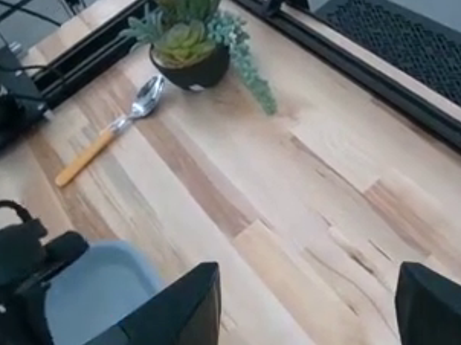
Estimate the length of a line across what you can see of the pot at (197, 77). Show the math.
Real size ≈ 8.2 cm
Edges: (162, 73), (228, 65)
Apparent size = sqrt((228 - 162)^2 + (73 - 65)^2) = 66 px
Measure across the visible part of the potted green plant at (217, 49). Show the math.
Real size ≈ 11.5 cm
Edges: (180, 87), (245, 22)
Apparent size = sqrt((245 - 180)^2 + (87 - 22)^2) = 92 px
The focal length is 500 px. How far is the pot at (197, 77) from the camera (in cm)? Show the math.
Depth = focal length * real size / apparent size = 500 * 8.2 / 66 = 62.1 cm
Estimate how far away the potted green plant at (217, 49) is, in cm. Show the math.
Depth = focal length * real size / apparent size = 500 * 11.5 / 92 = 62.5 cm
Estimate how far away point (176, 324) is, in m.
0.075
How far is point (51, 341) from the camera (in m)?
0.439
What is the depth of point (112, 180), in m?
0.613
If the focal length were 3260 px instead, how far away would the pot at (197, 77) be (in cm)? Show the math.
Depth = focal length * real size / apparent size = 3260 * 8.2 / 66 = 405.0 cm
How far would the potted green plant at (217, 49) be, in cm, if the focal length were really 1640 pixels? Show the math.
Depth = focal length * real size / apparent size = 1640 * 11.5 / 92 = 205.0 cm
